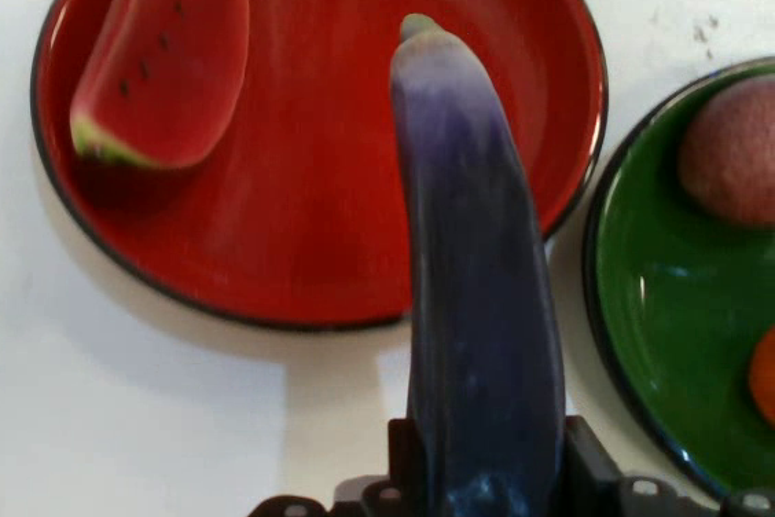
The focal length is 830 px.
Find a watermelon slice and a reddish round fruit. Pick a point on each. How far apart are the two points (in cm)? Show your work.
Watermelon slice: pixel (165, 73), depth: about 32.4 cm
Reddish round fruit: pixel (731, 150), depth: about 32.9 cm
Gap across the image: about 22.3 cm
Depth gap = 32.9 - 32.4 = 0.5 cm
Total distance = sqrt(gap across the image^2 + depth gap^2) = sqrt(22.3^2 + 0.5^2) = 22.3 cm
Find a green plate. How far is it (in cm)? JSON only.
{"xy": [652, 294], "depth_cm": 35.2}
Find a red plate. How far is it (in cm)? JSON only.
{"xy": [309, 238], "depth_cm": 36.0}
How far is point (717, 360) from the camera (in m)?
0.345
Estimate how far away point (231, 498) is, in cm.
32.7
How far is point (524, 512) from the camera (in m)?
0.155
